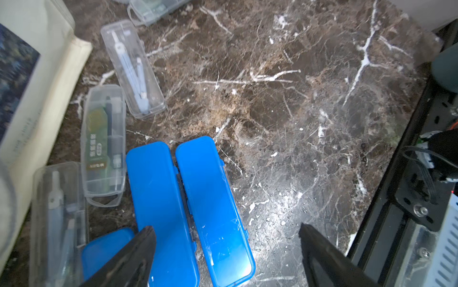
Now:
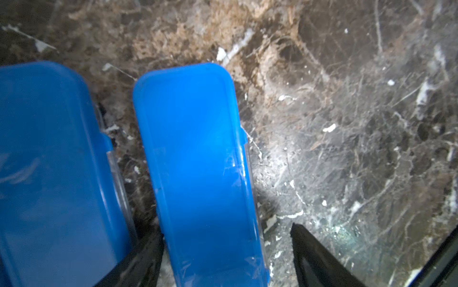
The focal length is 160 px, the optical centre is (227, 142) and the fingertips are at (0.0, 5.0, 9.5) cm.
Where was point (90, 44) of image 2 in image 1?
[165, 134]
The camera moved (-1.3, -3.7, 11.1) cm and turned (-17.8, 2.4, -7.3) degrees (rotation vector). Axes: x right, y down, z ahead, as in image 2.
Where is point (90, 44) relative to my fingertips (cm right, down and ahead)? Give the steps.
In image 1: (165, 134)
Lens distortion: small
Without the rotation = (165, 134) rotated by (17.8, -2.4, 7.3) degrees = (157, 72)
Shift in x = 157 - 90 = 67 px
Pixels from centre = 157 - 227 = -70 px
Depth = (focal length × move right - pixels from centre × move ahead) / shift = (160 × (-1.3) - (-70) × 11.1) / 67 = (-208 - (-777)) / 67 = 569 / 67 = 8.5 cm
Right of the camera ≈ -7.3 cm
Down from the camera ≈ -4.9 cm
From the fingertips = (right, down, depth) - fingertips = (-7.3, -4.9, 8.5) - (0.0, 5.0, 9.5) = (-7.3, -9.9, -1.0) cm
Between the fingers? no
